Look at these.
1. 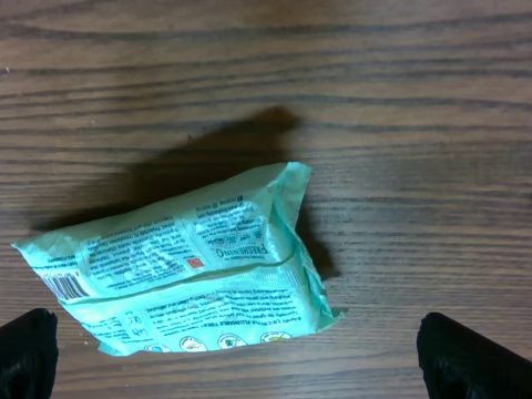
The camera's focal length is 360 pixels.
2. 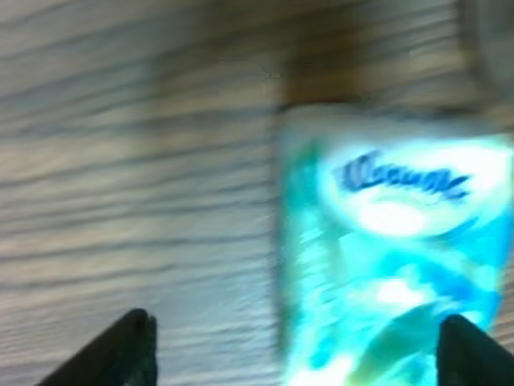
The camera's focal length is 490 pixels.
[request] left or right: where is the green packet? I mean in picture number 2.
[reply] right
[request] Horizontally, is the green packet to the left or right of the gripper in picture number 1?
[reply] left
